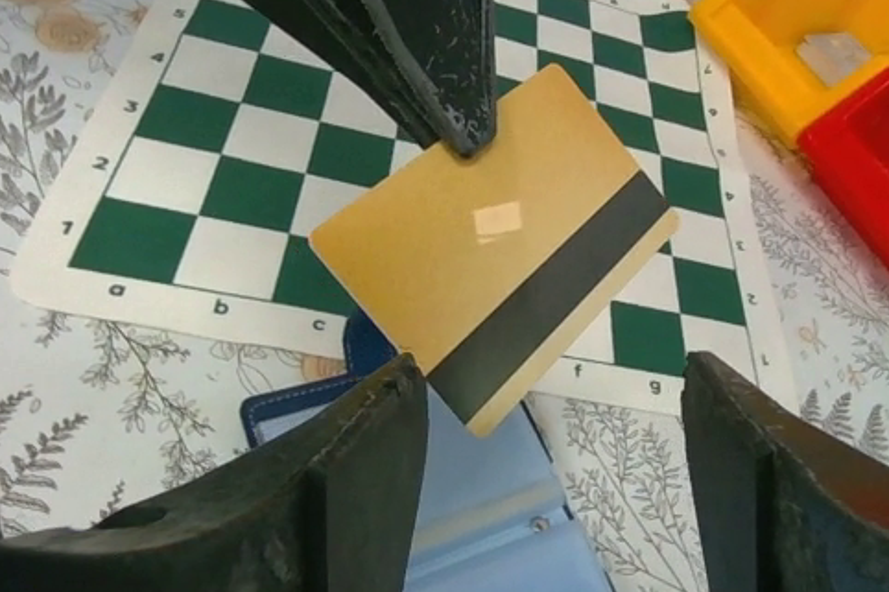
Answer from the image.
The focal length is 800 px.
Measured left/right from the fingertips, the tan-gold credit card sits 14 millimetres left.
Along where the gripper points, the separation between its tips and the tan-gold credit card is 39 millimetres.
